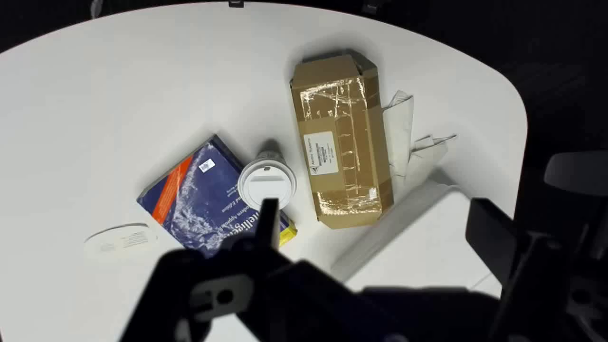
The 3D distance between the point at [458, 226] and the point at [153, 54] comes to 58.9 centimeters.
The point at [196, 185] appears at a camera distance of 62.4 centimeters.
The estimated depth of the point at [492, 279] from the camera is 61.7 centimeters.
